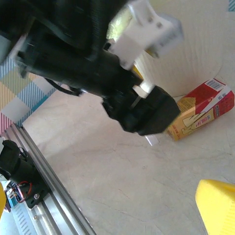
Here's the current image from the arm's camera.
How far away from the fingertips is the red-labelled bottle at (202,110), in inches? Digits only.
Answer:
13.3
